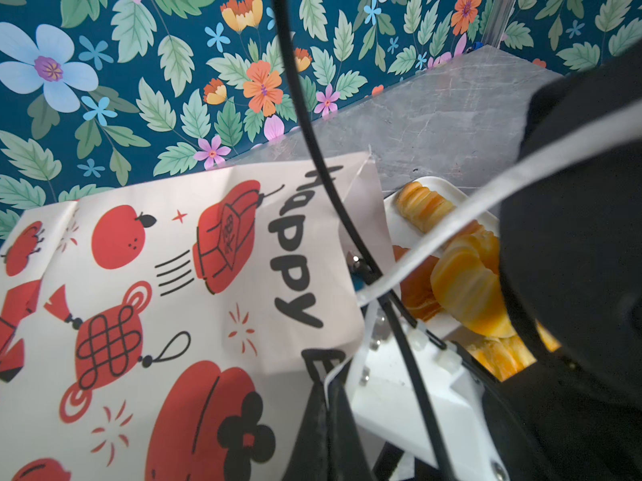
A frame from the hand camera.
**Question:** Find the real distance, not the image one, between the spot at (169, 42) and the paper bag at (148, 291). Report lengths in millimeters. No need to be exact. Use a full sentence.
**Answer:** distance from the spot at (169, 42) to the paper bag at (148, 291) is roughly 355 mm

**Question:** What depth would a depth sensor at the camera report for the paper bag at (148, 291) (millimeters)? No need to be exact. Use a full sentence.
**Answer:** The camera depth at the paper bag at (148, 291) is 177 mm.

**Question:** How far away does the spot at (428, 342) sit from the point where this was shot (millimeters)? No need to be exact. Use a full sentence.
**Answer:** Looking through the camera, the spot at (428, 342) is about 101 mm away.

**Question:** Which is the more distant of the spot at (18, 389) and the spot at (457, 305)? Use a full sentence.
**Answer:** Between the spot at (457, 305) and the spot at (18, 389), the one that lies farther from the camera is the spot at (457, 305).

